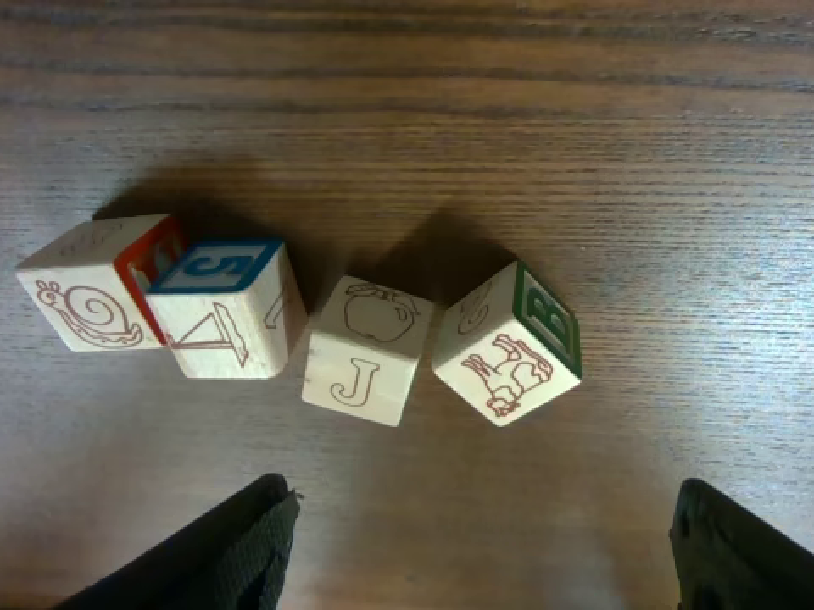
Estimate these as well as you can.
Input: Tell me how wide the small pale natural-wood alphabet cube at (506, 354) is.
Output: about 1.6 in
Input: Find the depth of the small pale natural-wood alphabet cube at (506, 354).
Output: about 5.7 in
